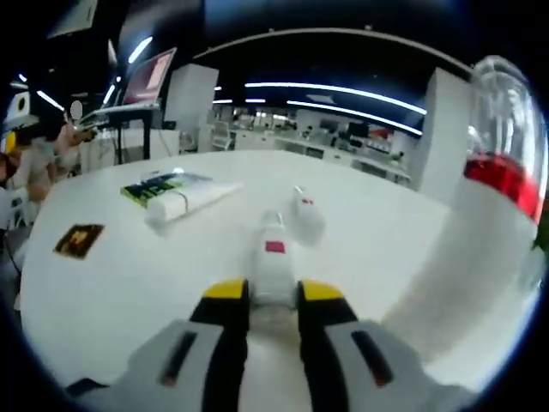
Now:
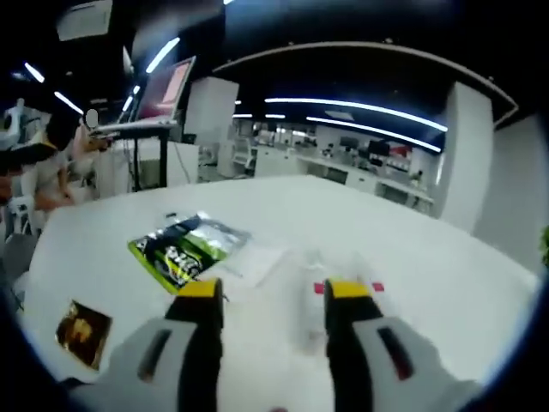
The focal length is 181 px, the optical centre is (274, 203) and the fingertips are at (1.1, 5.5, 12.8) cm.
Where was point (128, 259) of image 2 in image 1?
[120, 199]
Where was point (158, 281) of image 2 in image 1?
[143, 206]
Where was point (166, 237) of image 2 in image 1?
[150, 183]
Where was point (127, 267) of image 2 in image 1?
[119, 203]
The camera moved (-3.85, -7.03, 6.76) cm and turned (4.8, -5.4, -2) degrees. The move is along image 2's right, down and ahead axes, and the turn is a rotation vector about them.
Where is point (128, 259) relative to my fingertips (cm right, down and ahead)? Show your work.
In image 1: (120, 199)
Lens distortion: too large to triangulate
Depth by eye ≈ 16.4 cm
Right of the camera ≈ -18.5 cm
Down from the camera ≈ 7.2 cm
Offset = (right, down, depth) - fingertips = (-18.5, 7.2, 16.4) - (1.1, 5.5, 12.8) = (-19.6, 1.7, 3.6) cm
If I closed now, would that point be between the fingertips? no
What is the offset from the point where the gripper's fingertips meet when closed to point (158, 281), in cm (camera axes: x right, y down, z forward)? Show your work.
In image 1: (143, 206)
Lens distortion: too large to triangulate
Depth by eye ≈ 15.3 cm
Right of the camera ≈ -12.6 cm
Down from the camera ≈ 8.5 cm
Offset = (right, down, depth) - fingertips = (-12.6, 8.5, 15.3) - (1.1, 5.5, 12.8) = (-13.7, 3.0, 2.5) cm
If I closed now, would that point be between the fingertips? no
